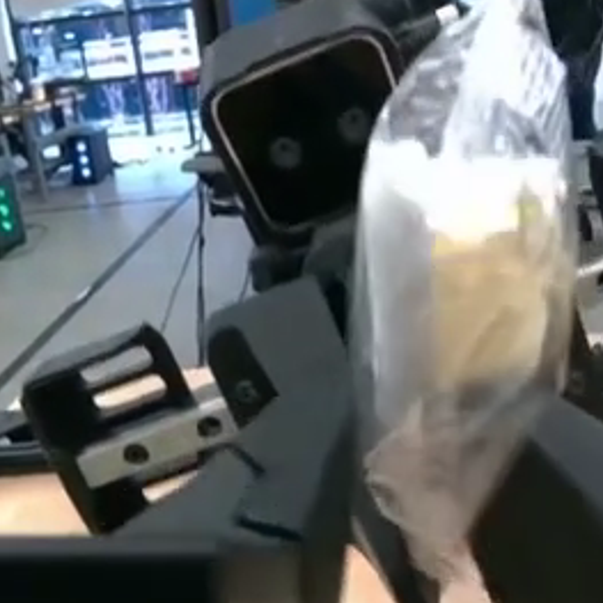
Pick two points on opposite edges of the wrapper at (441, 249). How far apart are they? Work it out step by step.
True span ≈ 1.9 cm
Edge pixels: (359, 246), (574, 256)
Apparent span = sqrt((574 - 359)^2 + (256 - 246)^2) = 215 px
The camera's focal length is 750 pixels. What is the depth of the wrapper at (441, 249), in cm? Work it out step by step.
Distance = focal length * true span / apparent span = 750 * 1.9 / 215 = 6.6 cm
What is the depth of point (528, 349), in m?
0.066
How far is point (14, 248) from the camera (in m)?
4.802
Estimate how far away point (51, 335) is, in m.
3.312
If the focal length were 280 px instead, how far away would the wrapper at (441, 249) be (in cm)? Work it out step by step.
Distance = focal length * true span / apparent span = 280 * 1.9 / 215 = 2.5 cm
